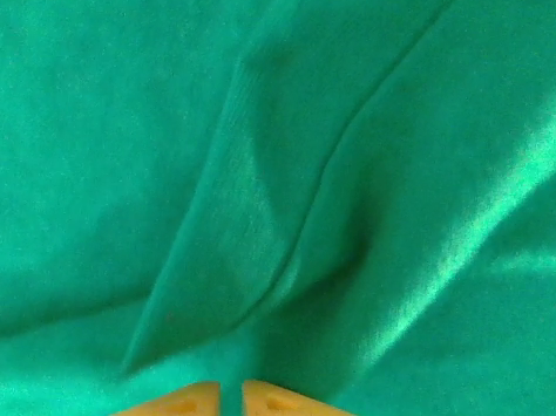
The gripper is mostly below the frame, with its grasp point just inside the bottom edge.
[request] Ignoring left-right and up-down, how far ahead of the fingers along the gripper's pointing direction is the green cloth @ (214,246)? Give it in cm. Digits only.
[reply] 1.0
[request] What planar nudge makes the fingers point straight at the green cloth @ (214,246)? Give it in cm.
[reply] left: 0.3 / up: 3.0
